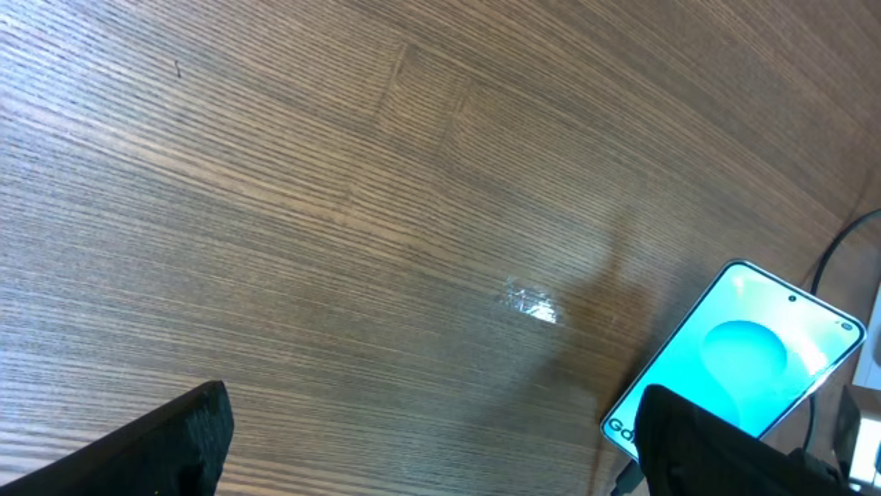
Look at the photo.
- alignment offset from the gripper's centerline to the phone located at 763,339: right 16.2 centimeters, then down 6.6 centimeters
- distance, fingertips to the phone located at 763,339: 20.5 centimeters
